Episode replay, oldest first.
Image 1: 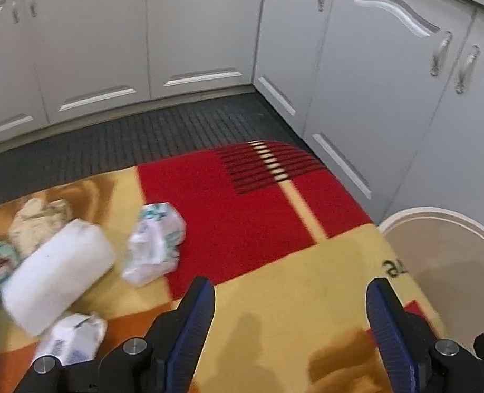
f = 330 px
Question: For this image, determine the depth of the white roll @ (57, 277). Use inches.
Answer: 7.2 inches

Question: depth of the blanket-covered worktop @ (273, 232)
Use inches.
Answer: 10.7 inches

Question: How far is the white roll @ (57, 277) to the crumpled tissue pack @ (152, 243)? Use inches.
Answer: 2.8 inches

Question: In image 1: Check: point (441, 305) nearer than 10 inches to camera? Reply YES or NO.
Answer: NO

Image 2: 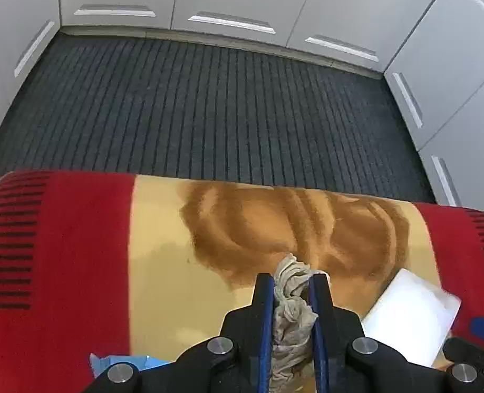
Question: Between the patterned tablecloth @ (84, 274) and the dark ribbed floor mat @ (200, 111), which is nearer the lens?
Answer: the patterned tablecloth

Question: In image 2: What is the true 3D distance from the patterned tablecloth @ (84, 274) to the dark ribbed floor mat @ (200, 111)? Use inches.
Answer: 34.0 inches

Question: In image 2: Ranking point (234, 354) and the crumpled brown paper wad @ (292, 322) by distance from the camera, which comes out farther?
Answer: the crumpled brown paper wad @ (292, 322)

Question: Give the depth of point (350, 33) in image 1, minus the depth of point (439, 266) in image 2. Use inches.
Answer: 20.0 inches

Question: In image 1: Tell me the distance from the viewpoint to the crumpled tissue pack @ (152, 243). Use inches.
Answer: 8.4 inches

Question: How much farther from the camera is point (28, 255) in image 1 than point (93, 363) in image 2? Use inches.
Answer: 1.4 inches

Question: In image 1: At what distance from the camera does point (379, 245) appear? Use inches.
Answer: 10.5 inches

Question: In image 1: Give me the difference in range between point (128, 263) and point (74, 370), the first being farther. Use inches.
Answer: 6.1 inches

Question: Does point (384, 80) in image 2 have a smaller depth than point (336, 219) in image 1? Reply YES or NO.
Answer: NO

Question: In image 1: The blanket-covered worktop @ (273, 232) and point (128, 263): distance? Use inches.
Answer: 4.8 inches

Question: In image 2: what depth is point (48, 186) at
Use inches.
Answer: 8.8 inches

